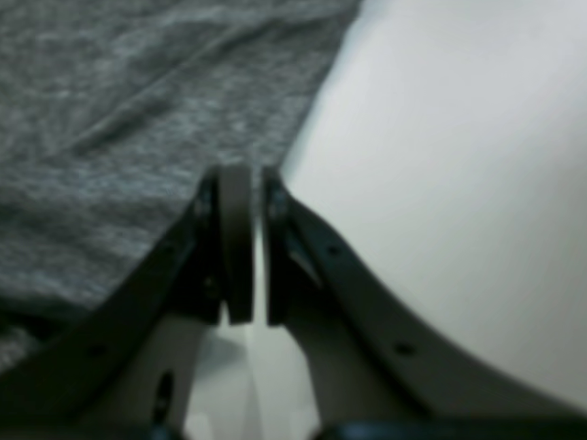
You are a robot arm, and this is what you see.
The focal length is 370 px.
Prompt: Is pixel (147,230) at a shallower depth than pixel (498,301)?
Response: yes

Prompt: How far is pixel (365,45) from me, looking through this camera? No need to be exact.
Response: 18 centimetres

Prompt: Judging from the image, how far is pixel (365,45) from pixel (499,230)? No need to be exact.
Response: 10 centimetres

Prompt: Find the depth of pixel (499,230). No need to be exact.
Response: 17 centimetres

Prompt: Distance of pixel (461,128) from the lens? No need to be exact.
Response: 18 centimetres

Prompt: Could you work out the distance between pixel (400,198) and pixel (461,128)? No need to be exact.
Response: 4 centimetres

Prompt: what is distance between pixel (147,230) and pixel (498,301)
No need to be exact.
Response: 14 centimetres

